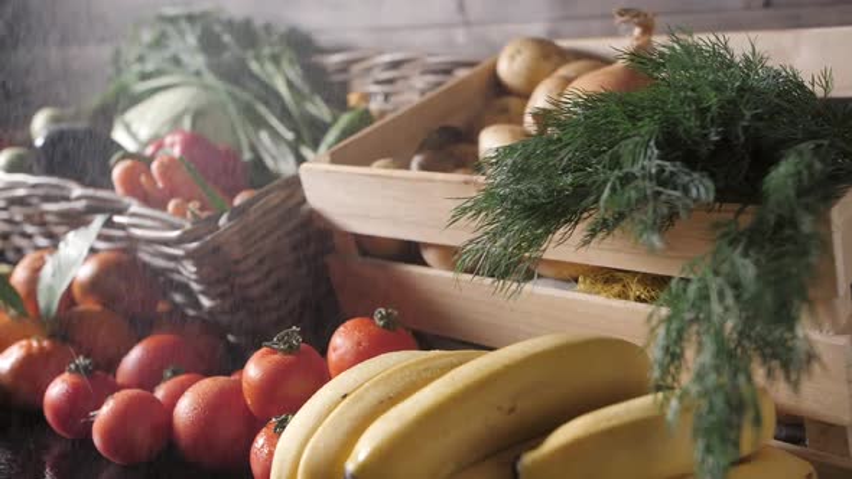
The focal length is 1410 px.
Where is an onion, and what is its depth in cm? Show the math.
Pixel: (620, 68)
Endpoints: (598, 91), (650, 15)
Span in pixels = sqrt((650 - 598)^2 + (91 - 15)^2) = 92 px
Real span ≈ 7.9 cm
Depth = focal length * real span / span in pixels = 1410 * 7.9 / 92 = 121.1 cm
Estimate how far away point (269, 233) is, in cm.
131.5
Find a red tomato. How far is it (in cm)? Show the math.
Pixel: (214, 424)
Endpoints: (207, 378), (220, 469)
Span in pixels = sqrt((220 - 207)^2 + (469 - 378)^2) = 92 px
Real span ≈ 7.5 cm
Depth = focal length * real span / span in pixels = 1410 * 7.5 / 92 = 114.9 cm
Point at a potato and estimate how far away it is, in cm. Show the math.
Pixel: (529, 64)
Endpoints: (497, 77), (563, 49)
Span in pixels = sqrt((563 - 497)^2 + (77 - 49)^2) = 72 px
Real span ≈ 7.2 cm
Depth = focal length * real span / span in pixels = 1410 * 7.2 / 72 = 141.0 cm
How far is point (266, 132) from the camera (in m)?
1.625
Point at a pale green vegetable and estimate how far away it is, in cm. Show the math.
Pixel: (175, 117)
Endpoints: (113, 124), (227, 114)
Span in pixels = sqrt((227 - 113)^2 + (124 - 114)^2) = 114 px
Real span ≈ 13.7 cm
Depth = focal length * real span / span in pixels = 1410 * 13.7 / 114 = 169.4 cm
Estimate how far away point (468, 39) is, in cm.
166.8
